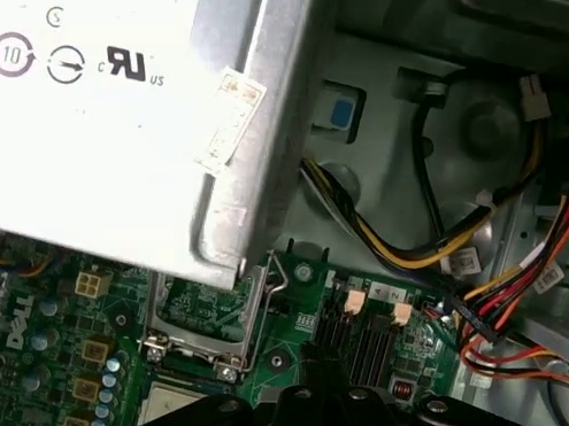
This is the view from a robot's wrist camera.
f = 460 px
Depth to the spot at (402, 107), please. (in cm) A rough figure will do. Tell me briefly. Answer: It's roughly 22 cm from the lens.
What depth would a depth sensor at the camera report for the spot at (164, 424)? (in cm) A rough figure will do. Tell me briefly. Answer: About 10 cm.
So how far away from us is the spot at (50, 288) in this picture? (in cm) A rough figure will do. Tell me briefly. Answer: The depth is 22 cm.
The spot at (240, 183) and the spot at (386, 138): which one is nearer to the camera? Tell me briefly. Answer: I'd say the spot at (240, 183).
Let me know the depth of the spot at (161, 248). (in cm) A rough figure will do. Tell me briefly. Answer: That's 7 cm.
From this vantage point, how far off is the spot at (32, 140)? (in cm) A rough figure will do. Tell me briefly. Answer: 7 cm.
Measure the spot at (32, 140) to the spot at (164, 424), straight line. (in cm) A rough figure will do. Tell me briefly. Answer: Straight line: 6 cm.
